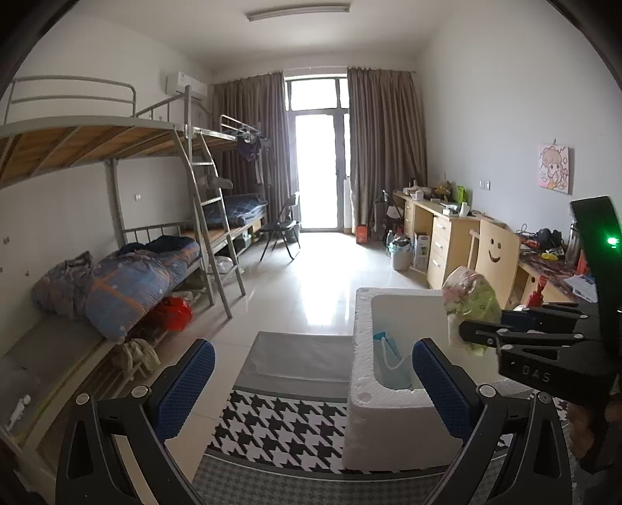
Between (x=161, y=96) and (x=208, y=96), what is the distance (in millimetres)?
1124

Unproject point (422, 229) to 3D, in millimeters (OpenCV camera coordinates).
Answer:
(1185, -443, 2370)

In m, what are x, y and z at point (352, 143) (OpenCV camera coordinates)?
(0.597, -1.885, 3.168)

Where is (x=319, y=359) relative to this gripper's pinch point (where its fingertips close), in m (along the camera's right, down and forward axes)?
(0.012, 0.121, 0.270)

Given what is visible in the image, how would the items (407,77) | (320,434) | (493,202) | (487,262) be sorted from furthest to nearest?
(407,77) → (493,202) → (487,262) → (320,434)

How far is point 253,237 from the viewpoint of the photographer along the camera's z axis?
324.3 cm

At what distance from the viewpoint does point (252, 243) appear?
3.370 meters

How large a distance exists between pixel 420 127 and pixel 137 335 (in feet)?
13.743

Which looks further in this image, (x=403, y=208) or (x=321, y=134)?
(x=321, y=134)

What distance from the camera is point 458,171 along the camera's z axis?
7.179 ft

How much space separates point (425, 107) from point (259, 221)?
3073 mm

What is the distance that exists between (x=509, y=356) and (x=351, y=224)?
12.382 feet

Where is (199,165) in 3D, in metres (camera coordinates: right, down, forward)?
(-0.830, -0.772, 1.494)

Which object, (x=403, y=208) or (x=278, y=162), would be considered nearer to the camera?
(x=403, y=208)

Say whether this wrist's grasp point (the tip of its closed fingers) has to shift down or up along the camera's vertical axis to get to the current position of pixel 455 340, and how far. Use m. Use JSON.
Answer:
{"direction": "down", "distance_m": 0.025}

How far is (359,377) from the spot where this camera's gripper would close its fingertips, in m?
0.073

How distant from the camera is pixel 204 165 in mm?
1585

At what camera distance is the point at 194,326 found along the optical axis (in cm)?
165.4

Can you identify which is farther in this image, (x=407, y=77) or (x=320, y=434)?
(x=407, y=77)

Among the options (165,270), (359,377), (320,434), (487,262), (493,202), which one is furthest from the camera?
(493,202)

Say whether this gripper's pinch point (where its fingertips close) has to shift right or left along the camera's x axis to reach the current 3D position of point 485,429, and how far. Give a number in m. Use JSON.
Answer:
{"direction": "right", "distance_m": 0.052}

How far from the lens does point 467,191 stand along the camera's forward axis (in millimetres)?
2053

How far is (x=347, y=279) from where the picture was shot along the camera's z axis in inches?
93.24

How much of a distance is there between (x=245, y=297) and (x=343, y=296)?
86.6 centimetres

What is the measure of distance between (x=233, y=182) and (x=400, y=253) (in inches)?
108.45

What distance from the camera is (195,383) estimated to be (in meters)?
0.087

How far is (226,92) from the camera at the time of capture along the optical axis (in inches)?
114.67
